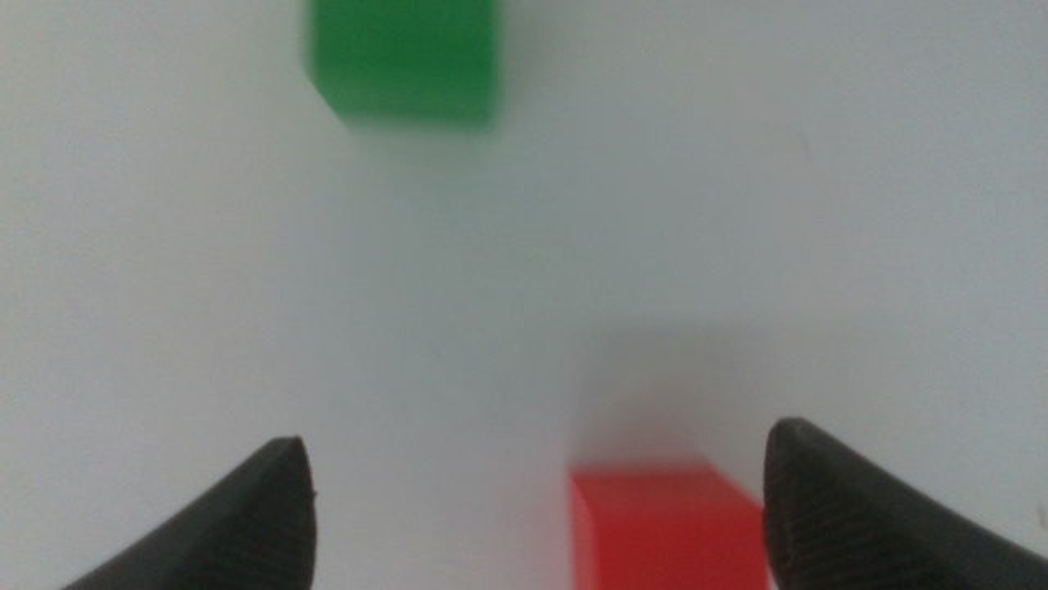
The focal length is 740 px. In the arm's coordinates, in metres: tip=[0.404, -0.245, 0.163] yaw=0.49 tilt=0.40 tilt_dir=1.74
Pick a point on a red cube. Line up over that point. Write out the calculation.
Red cube: pixel (668, 528)
Where the gripper would land: (491, 400)
Gap right in the picture ≈ 0.035 m
Gap up in the picture ≈ -0.023 m
Picture right, in the arm's axes = (cos(yaw), sin(yaw)) = (cos(0.49), sin(0.49)) = (0.882, 0.471)
Picture up, in the arm's axes = (-sin(yaw), cos(yaw)) = (-0.471, 0.882)
Move = gap right × picture right + gap up × picture up = 0.035 × (0.882, 0.471) + (-0.023) × (-0.471, 0.882) = (0.042, -0.004) m
Target = tip + move = (0.404, -0.245) + (0.042, -0.004) = (0.446, -0.249) m
Length of the move = √(0.042² + (-0.004)²) = 0.042 m
Lined up to begin with (within 0.02 m)? 0.042 ≥ 0.02, so no
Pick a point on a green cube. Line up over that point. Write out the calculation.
Green cube: pixel (406, 61)
Where the gripper would land: (491, 400)
Gap right in the picture ≈ -0.023 m
Gap up in the picture ≈ 0.095 m
Picture right, in the arm's axes = (cos(yaw), sin(yaw)) = (cos(0.49), sin(0.49)) = (0.882, 0.471)
Picture up, in the arm's axes = (-sin(yaw), cos(yaw)) = (-0.471, 0.882)
Move = gap right × picture right + gap up × picture up = -0.023 × (0.882, 0.471) + 0.095 × (-0.471, 0.882) = (-0.065, 0.073) m
Target = tip + move = (0.404, -0.245) + (-0.065, 0.073) = (0.339, -0.172) m
Length of the move = √((-0.065)² + 0.073²) = 0.098 m
Lined up to begin with (within 0.02 m)? 0.098 ≥ 0.02, so no
